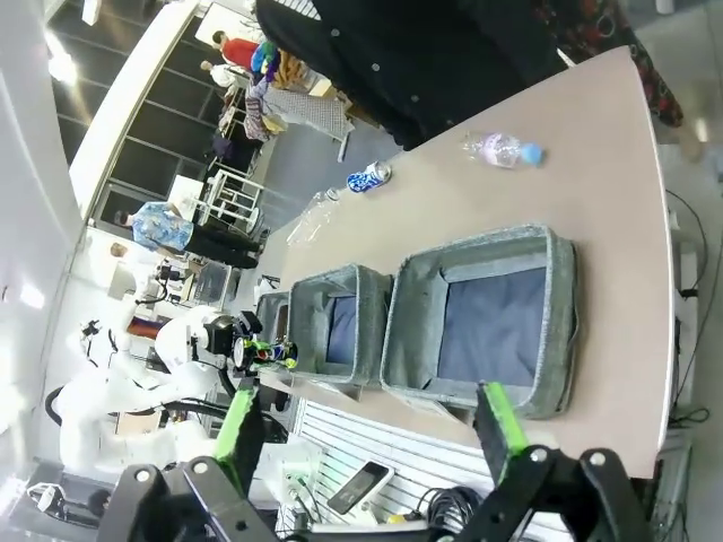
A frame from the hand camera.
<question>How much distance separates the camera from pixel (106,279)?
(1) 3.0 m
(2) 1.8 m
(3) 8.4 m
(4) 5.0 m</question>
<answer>(4)</answer>
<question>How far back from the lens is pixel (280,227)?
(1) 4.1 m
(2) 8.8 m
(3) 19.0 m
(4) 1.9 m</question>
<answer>(1)</answer>
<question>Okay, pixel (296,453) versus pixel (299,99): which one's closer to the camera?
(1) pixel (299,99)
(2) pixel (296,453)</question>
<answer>(2)</answer>
